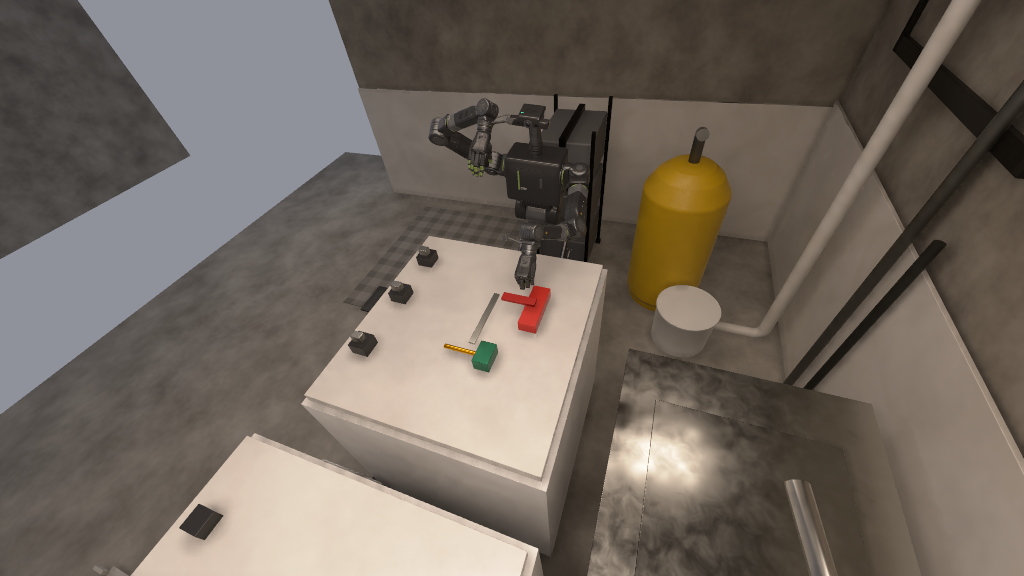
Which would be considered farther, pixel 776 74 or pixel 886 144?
pixel 776 74

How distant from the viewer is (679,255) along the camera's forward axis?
228.2cm

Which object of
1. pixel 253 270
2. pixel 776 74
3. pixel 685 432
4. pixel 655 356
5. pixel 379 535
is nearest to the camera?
pixel 379 535

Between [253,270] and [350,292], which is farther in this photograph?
[253,270]

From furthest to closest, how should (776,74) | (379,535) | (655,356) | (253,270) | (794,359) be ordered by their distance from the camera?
1. (253,270)
2. (776,74)
3. (794,359)
4. (655,356)
5. (379,535)

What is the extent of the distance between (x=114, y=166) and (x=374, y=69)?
12.711ft

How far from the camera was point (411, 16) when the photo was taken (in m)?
2.837

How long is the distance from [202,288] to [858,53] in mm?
4928

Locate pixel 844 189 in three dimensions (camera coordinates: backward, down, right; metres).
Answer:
(-1.715, -0.440, 1.484)

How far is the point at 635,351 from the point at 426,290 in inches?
35.28

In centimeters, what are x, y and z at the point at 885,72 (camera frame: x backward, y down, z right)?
(-188.4, -105.7, 183.1)

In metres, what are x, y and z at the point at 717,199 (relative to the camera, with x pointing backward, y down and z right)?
(-2.055, -0.473, 1.099)

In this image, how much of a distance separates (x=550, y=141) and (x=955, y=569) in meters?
2.233

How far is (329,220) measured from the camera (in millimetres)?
3876

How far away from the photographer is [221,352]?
2787 mm

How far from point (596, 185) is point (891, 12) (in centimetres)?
165.6

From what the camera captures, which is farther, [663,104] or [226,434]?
[663,104]

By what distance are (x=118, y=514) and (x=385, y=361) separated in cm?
200.9

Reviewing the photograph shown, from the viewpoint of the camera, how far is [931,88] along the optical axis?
149.2 cm

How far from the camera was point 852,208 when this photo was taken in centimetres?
188.8

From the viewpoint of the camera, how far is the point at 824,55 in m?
2.206

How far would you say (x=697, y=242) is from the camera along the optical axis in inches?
87.00

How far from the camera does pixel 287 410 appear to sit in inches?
94.76
